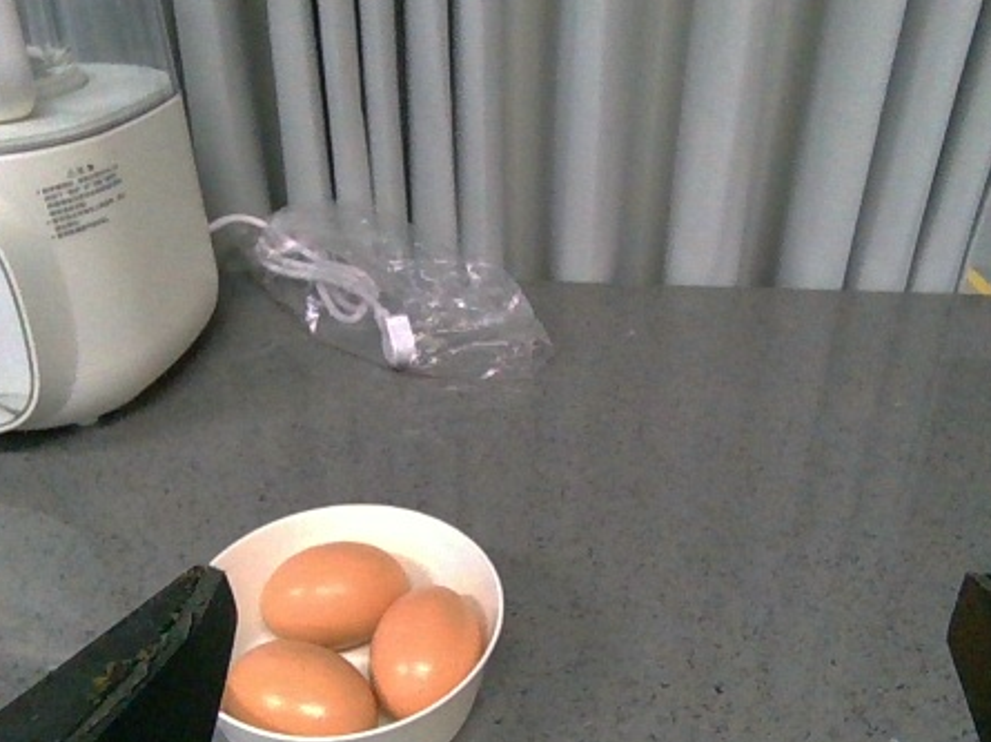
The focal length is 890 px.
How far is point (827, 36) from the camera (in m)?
0.626
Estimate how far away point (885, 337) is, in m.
0.623
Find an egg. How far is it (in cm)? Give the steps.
Pixel: (328, 596)
Edge pixels: (269, 579), (389, 604)
Size in pixels = √((389 − 269)² + (604 − 579)²) = 123 px
Real size ≈ 4.9 cm
Distance = focal length × real size / size in pixels = 890 × 4.9 / 123 = 35.5 cm
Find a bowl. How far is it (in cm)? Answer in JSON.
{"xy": [437, 553], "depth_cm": 36.7}
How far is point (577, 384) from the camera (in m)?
0.561
